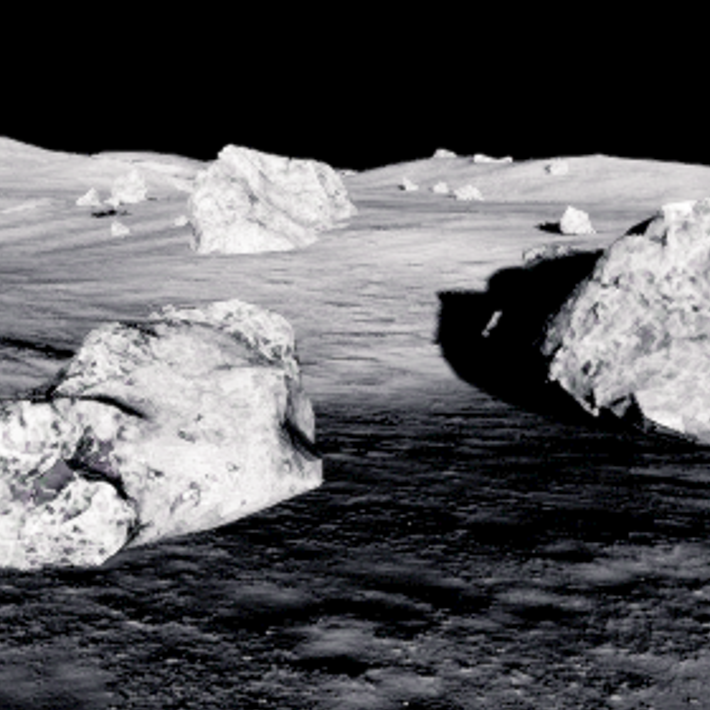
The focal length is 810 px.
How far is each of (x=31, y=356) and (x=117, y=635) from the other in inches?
826

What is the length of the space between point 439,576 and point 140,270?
43348 mm

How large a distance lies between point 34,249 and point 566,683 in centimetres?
7708

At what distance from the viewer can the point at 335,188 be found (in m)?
66.4

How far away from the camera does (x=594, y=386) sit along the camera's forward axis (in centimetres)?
1736

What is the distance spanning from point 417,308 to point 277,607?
32.4m

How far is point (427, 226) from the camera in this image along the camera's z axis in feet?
195

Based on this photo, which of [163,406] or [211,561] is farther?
[163,406]

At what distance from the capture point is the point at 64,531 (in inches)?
340

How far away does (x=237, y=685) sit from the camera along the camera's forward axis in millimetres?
6750

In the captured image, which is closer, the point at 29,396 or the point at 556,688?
the point at 556,688

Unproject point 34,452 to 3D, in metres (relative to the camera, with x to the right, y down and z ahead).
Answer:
(-3.29, 0.97, 8.59)

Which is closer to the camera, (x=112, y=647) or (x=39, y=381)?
(x=112, y=647)

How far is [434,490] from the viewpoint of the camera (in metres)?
13.2

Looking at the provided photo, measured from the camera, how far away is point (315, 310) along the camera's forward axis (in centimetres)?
3937

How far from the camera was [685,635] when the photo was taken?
26.2 ft

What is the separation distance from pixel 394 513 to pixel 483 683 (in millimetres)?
4957

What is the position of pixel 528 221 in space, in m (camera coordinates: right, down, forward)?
(13.07, -10.09, 59.73)

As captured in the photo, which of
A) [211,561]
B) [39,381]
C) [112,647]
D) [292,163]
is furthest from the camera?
[292,163]

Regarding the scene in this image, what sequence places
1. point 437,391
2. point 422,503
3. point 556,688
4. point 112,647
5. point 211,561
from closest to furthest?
point 556,688 → point 112,647 → point 211,561 → point 422,503 → point 437,391

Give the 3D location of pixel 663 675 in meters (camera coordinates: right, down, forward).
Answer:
(2.68, 2.75, 7.13)

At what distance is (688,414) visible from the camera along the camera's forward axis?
594 inches

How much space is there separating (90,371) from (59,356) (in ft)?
57.8
